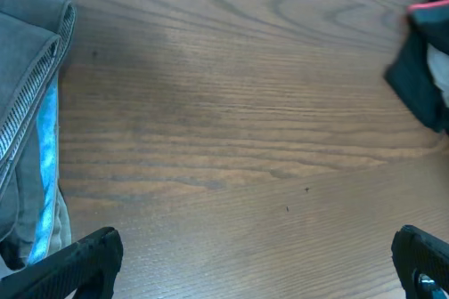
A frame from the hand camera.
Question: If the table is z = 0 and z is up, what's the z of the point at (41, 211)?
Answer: 2.9 centimetres

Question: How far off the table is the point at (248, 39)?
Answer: 0.0 centimetres

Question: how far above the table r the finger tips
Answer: 21.6 centimetres

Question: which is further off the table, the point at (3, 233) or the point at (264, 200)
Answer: the point at (3, 233)

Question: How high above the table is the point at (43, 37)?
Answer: 7.6 centimetres

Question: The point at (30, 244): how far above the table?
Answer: 3.9 centimetres

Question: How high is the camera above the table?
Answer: 30.7 centimetres

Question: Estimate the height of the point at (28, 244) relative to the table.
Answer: 3.9 centimetres

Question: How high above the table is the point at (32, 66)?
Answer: 7.5 centimetres

